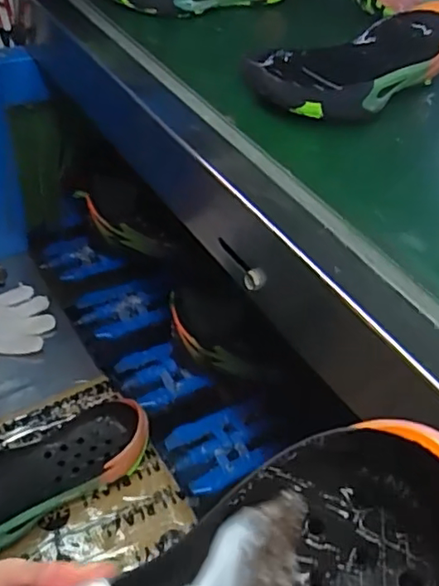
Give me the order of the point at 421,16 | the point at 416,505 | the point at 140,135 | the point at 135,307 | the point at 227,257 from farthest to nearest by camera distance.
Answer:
the point at 135,307
the point at 421,16
the point at 140,135
the point at 227,257
the point at 416,505

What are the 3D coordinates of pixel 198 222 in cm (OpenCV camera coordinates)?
(-1.8, -6.0, 49.9)

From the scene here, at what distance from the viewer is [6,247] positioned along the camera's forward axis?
91.9 centimetres

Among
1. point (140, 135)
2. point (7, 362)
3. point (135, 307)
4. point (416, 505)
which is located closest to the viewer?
point (416, 505)

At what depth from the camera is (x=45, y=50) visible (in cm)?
74.2

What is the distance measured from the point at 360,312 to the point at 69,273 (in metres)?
0.684

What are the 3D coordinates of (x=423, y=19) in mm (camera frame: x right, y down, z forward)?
(220, -295, 627)

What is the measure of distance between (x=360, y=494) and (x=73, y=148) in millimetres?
746

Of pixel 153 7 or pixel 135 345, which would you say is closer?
pixel 153 7

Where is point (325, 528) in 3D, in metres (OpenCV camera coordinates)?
(0.040, 0.088, 0.218)

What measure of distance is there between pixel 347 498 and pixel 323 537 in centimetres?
1.7

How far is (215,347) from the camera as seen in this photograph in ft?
2.501

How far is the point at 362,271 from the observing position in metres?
0.385

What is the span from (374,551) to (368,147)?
15.68 inches

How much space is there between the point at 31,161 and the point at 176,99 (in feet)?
1.422

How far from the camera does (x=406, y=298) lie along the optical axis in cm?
37.3

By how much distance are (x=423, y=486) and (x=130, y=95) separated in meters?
0.449

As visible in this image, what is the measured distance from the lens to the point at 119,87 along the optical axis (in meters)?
0.559

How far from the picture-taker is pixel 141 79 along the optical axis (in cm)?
57.2

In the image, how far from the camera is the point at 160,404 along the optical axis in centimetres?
78.6

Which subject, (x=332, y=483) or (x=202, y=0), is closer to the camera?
(x=332, y=483)

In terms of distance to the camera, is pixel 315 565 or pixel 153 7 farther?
pixel 153 7

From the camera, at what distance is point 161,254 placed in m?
0.930
